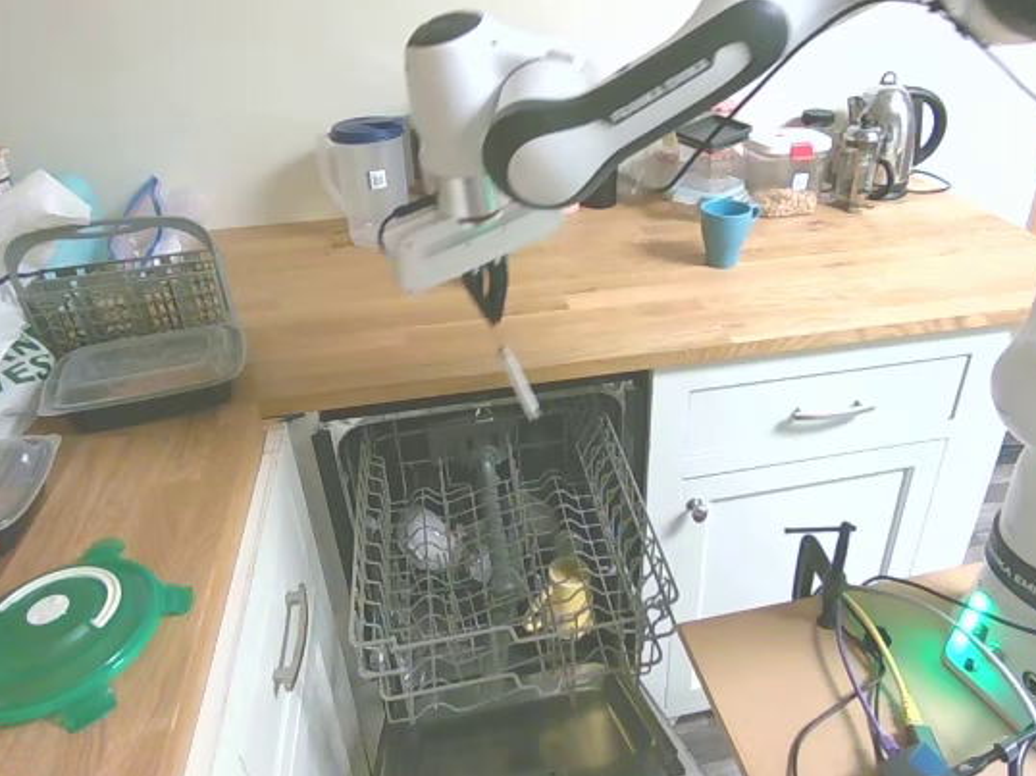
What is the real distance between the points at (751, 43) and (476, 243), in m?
0.350
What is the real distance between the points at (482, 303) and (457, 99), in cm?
26.3
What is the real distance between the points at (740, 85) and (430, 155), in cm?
29.4
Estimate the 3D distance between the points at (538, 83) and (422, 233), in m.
0.196
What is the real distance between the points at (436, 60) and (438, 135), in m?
0.068
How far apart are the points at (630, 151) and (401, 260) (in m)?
0.271
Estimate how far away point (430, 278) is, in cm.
79.0
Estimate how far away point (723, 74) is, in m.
0.568
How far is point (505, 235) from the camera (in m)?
0.814
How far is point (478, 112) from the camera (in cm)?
67.9
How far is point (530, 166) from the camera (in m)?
0.603
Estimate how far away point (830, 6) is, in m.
0.566
